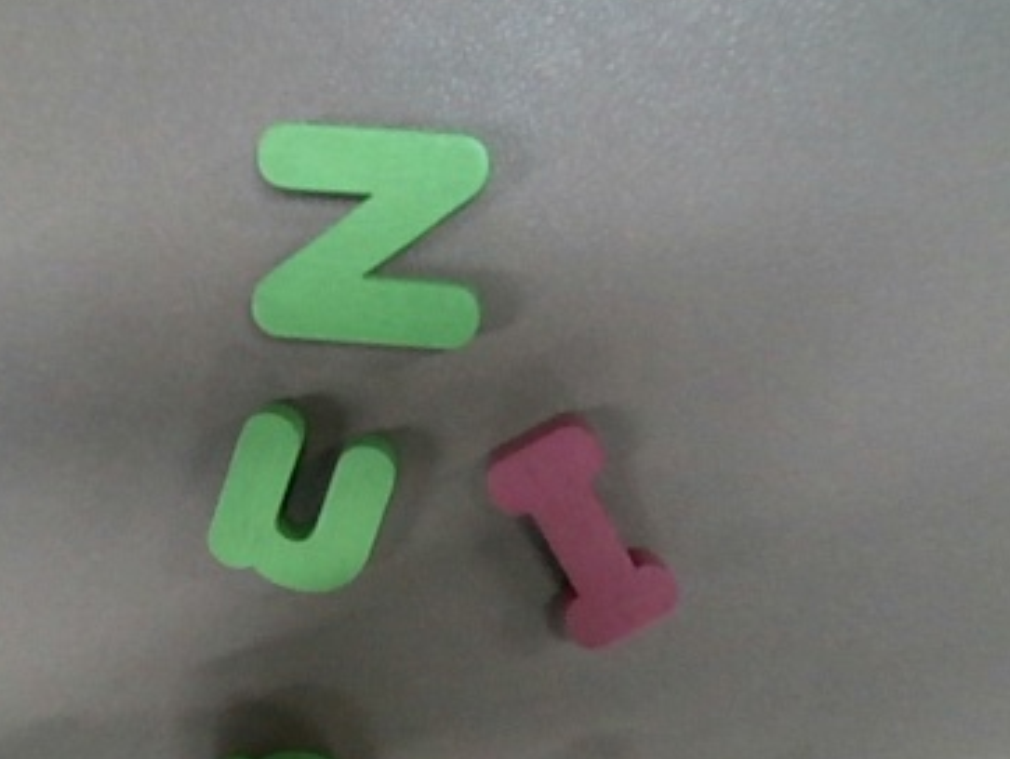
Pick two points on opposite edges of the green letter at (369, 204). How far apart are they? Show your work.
Real size ≈ 2.9 cm
Endpoints: (362, 342), (374, 130)
Size in pixels = √((374 − 362)² + (342 − 130)²) = 212 px
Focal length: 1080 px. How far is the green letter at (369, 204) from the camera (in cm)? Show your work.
Distance = focal length × real size / size in pixels = 1080 × 2.9 / 212 = 14.8 cm
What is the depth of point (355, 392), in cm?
16.0
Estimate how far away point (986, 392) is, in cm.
15.5
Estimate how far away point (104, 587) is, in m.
0.167
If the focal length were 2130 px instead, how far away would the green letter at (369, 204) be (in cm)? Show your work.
Distance = focal length × real size / size in pixels = 2130 × 2.9 / 212 = 29.1 cm
